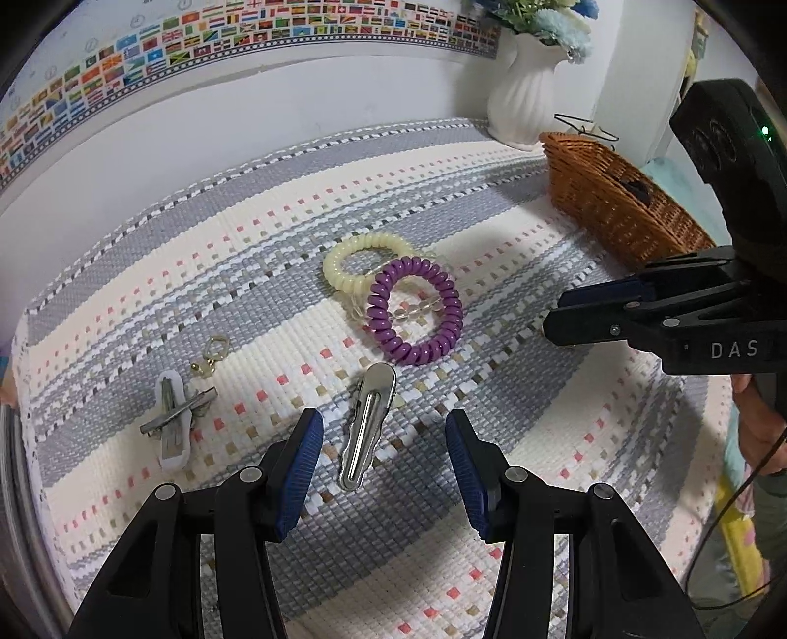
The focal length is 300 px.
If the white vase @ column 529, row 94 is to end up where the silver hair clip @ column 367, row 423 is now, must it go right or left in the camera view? Left.
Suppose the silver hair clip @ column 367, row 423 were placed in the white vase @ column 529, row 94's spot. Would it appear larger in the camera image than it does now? No.
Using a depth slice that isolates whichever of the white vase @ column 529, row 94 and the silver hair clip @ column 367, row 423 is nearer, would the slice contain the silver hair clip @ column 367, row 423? Yes.
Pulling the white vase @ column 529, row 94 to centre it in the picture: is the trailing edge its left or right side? Right.
